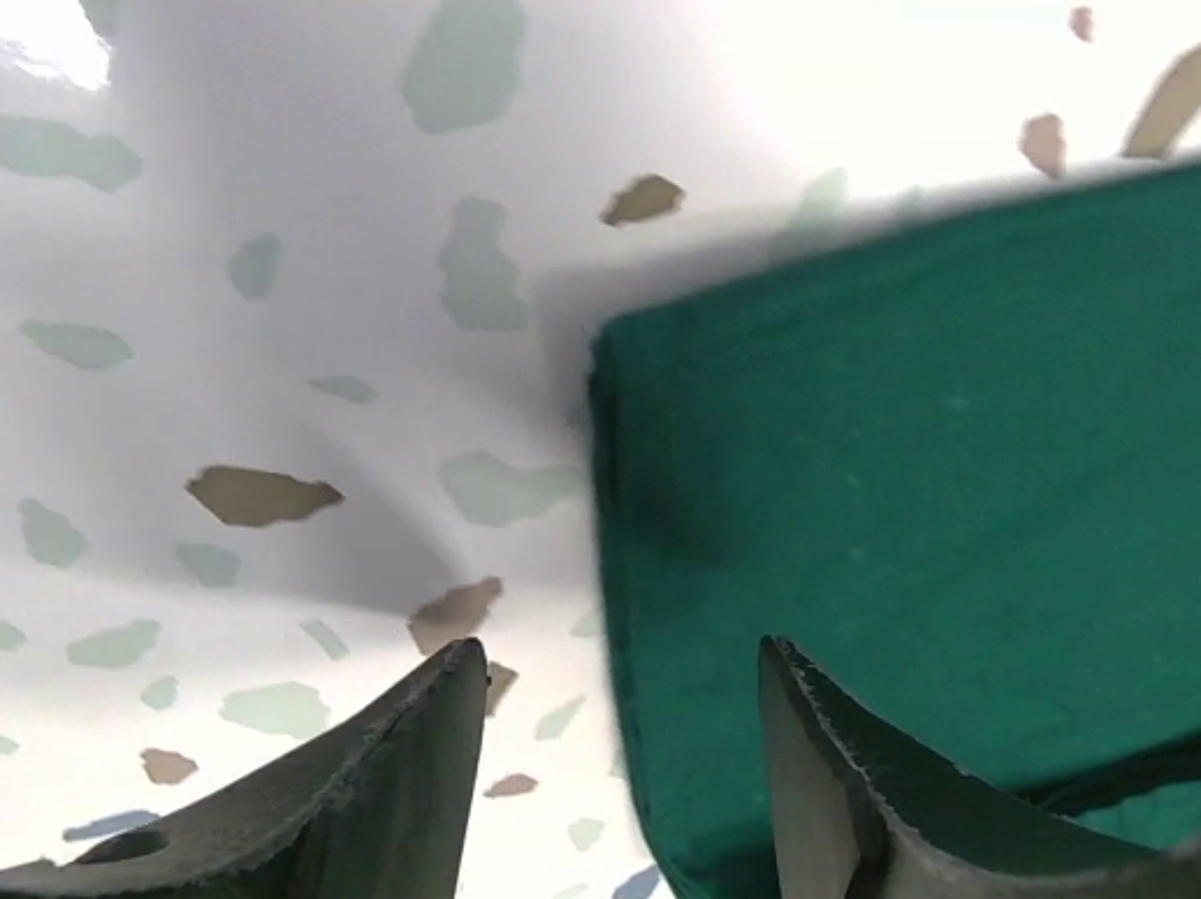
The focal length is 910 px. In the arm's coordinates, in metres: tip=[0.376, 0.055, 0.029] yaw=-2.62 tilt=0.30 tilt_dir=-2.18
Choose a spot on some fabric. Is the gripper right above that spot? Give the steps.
Fabric: pixel (1046, 462)
Going straight down, the gripper lands at: (606, 594)
Error right in the picture ≈ 0.085 m
Error up in the picture ≈ 0.011 m
Picture right, in the arm's axes = (cos(yaw), sin(yaw)) = (cos(-2.62), sin(-2.62)) = (-0.867, -0.498)
Picture up, in the arm's axes = (-sin(yaw), cos(yaw)) = (0.498, -0.867)
Move = error right · picture right + error up · picture up = 0.085 · (-0.867, -0.498) + 0.011 · (0.498, -0.867) = (-0.068, -0.052) m
Target = tip + move = (0.376, 0.055) + (-0.068, -0.052) = (0.308, 0.003) m
Distance to move = √((-0.068)² + (-0.052)²) = 0.086 m
Lined up (within 0.02 m)? 0.086 ≥ 0.02, so no
